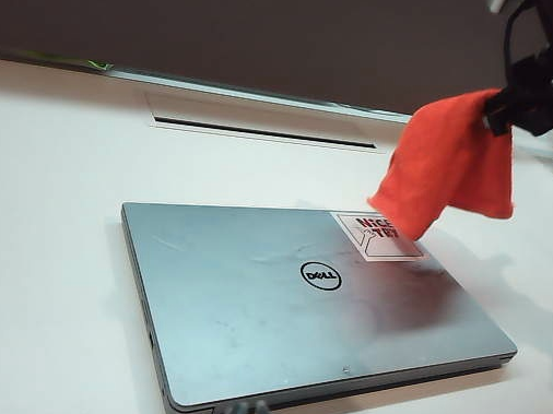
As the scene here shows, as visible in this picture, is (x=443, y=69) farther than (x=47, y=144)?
Yes

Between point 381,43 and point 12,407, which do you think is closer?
point 12,407

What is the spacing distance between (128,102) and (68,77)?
0.303 ft

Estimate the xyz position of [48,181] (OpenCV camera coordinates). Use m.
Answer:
(-0.221, -0.024, 0.496)

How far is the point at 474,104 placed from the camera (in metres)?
0.462

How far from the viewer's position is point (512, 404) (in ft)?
1.354

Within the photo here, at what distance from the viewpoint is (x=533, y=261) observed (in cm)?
65.7

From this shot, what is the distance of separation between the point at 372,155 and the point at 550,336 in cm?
39.3

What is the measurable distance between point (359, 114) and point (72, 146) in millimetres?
576

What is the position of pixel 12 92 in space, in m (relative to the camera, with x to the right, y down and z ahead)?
(-0.321, -0.140, 0.630)

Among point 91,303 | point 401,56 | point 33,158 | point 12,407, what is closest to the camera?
point 12,407

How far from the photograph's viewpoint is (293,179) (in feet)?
2.143

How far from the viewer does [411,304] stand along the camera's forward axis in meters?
0.460

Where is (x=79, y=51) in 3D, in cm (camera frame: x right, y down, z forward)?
(-27.8, -21.8, 72.7)

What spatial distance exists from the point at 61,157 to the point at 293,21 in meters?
0.437

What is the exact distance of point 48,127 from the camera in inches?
23.06

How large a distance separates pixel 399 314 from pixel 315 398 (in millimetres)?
126

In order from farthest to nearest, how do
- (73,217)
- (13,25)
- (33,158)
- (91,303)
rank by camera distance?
(13,25) → (33,158) → (73,217) → (91,303)

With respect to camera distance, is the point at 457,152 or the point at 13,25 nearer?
the point at 457,152

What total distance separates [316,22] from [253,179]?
13.42 inches

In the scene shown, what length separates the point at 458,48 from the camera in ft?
3.081

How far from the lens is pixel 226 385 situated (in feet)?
1.070

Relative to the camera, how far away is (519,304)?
55.6 centimetres
